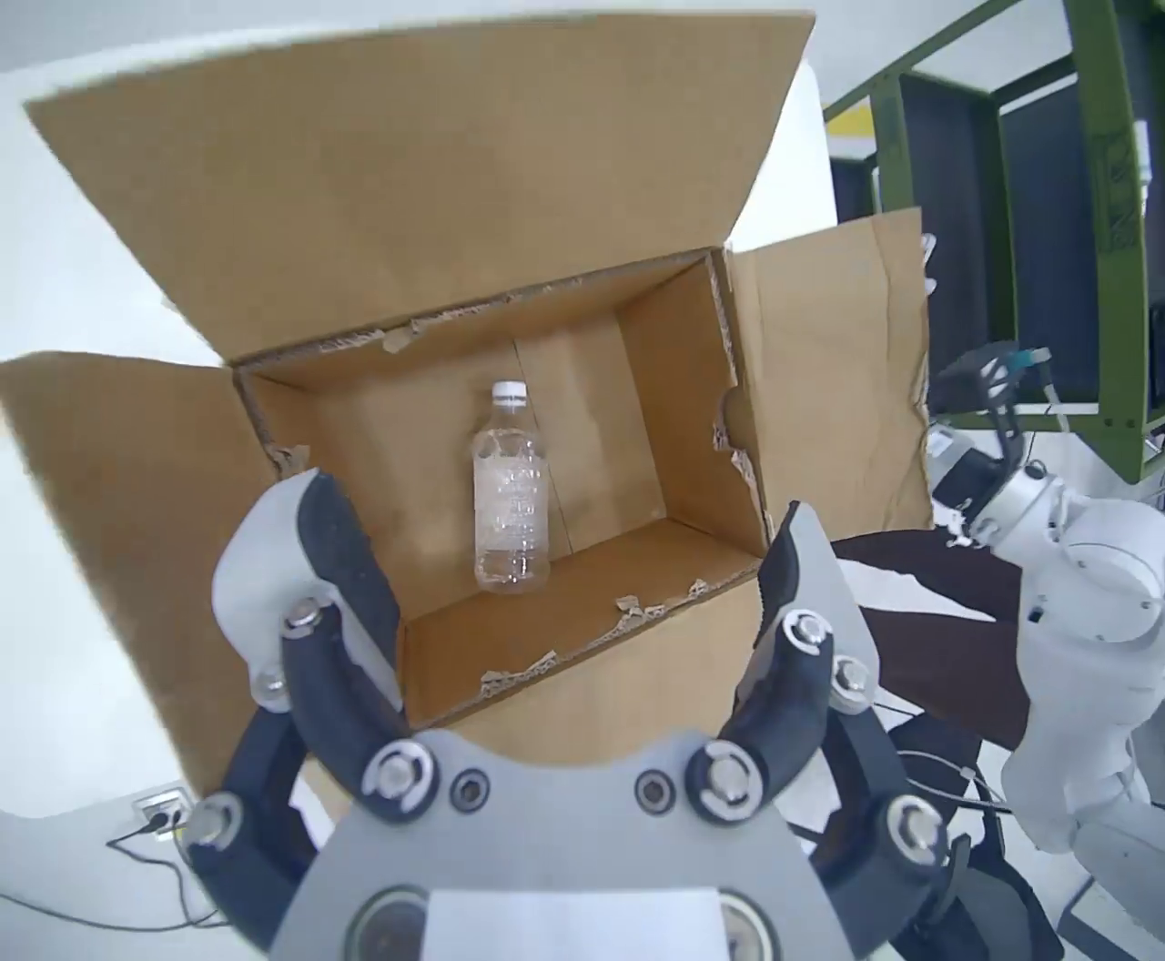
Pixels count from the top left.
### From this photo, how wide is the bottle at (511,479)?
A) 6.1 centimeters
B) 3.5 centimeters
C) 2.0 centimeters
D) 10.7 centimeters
A

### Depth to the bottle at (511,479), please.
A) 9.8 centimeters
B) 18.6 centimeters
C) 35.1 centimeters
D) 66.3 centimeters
C

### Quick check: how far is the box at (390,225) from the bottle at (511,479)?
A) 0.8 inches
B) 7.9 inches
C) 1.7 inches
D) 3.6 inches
B

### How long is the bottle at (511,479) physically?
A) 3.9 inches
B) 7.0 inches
B

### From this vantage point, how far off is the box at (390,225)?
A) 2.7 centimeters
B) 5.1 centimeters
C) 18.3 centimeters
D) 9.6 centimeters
C

